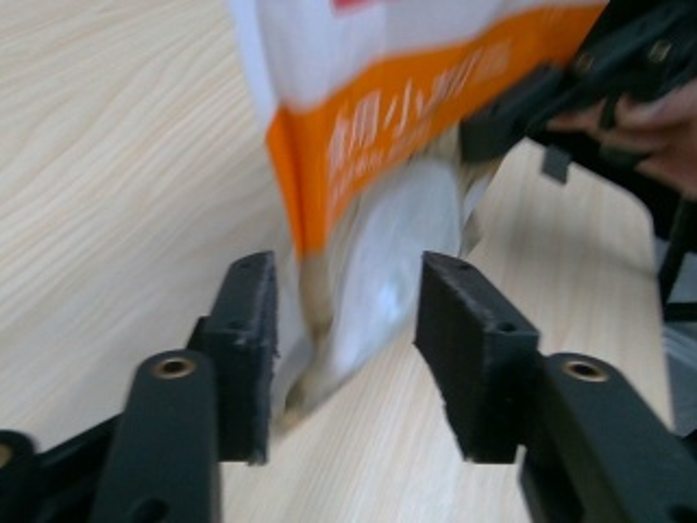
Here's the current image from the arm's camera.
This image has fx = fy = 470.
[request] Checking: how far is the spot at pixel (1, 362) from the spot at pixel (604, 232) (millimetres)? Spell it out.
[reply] three hundred seventy-two millimetres
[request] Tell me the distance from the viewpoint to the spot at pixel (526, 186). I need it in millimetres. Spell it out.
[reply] three hundred fifty-nine millimetres
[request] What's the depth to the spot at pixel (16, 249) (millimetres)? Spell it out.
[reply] one hundred eighty-nine millimetres
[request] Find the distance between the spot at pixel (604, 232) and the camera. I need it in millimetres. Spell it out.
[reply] three hundred fifty-seven millimetres
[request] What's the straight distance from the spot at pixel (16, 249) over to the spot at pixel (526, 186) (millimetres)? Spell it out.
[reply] three hundred twenty-four millimetres
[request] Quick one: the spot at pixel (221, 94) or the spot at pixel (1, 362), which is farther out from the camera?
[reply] the spot at pixel (221, 94)
